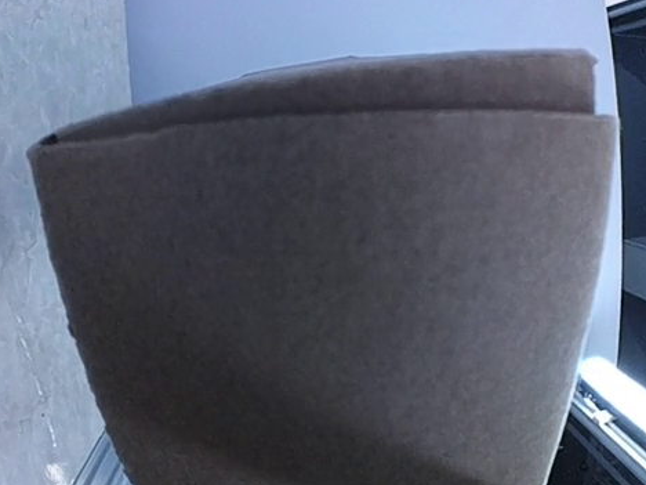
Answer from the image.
Q: How much more distant than pixel column 550, row 4 is pixel column 627, row 351? Use cm. Just the number.
A: 225
Q: How much more distant than the box at column 322, row 314 is pixel column 6, row 361? Use cm. Just the number.
A: 26
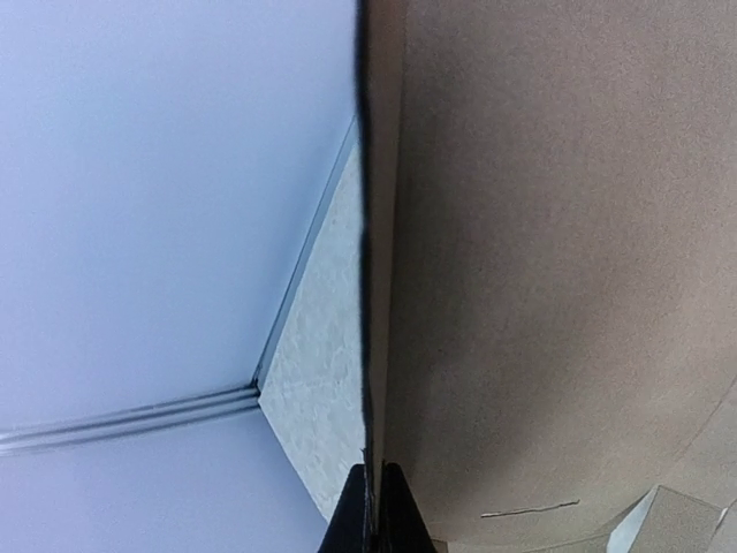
Q: How much more distant than pixel column 717, row 303 is pixel column 141, row 83? Use cm. Just the number.
A: 16
Q: How much more distant than pixel column 136, row 195 is pixel column 266, row 385? Use cm. Just the number.
A: 25
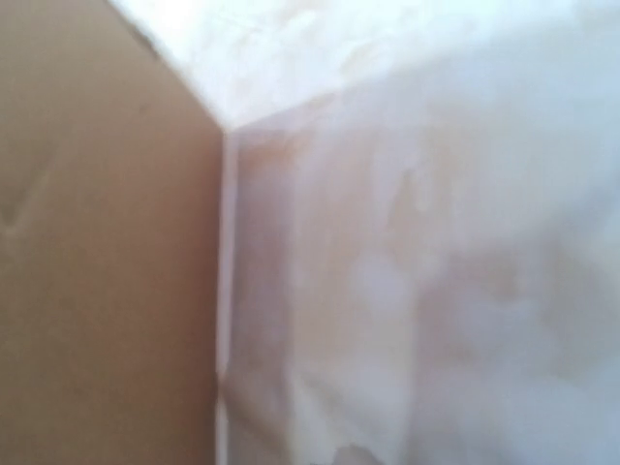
Q: How much more distant than pixel column 614, row 282 is the table at column 417, row 242? Use cm. Just the number.
A: 4
